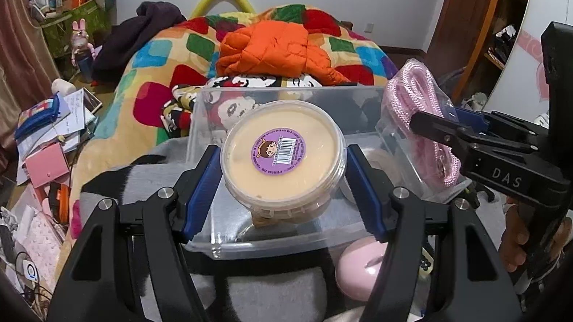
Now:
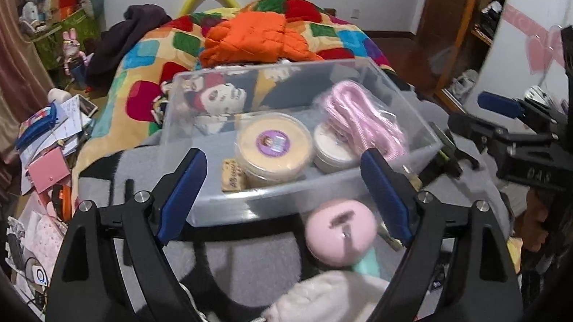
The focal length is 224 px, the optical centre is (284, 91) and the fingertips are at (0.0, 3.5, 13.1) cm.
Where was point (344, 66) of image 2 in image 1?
[366, 86]
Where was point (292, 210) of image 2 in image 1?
[319, 245]
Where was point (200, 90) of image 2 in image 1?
[217, 101]
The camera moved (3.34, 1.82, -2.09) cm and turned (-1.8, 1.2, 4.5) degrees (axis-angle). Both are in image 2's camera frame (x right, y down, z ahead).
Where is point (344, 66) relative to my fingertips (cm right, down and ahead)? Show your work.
Same point in image 1: (366, 86)
Lens distortion: too large to triangulate
Estimated depth ~ 29.1 cm
Right of the camera ~ 8.0 cm
Down from the camera ~ -3.3 cm
From the fingertips = (right, down, depth) - fingertips = (8.0, -3.3, 29.1) - (0.0, 3.5, 13.1) = (8.0, -6.8, 16.0) cm
Between the fingers? no
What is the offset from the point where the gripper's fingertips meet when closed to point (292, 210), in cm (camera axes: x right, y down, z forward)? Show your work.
Same point in image 1: (319, 245)
Lens distortion: too large to triangulate
Estimated depth ~ 18.6 cm
Right of the camera ~ 0.7 cm
Down from the camera ~ 11.0 cm
From the fingertips = (right, down, depth) - fingertips = (0.7, 11.0, 18.6) - (0.0, 3.5, 13.1) = (0.7, 7.5, 5.5) cm
Between the fingers? no
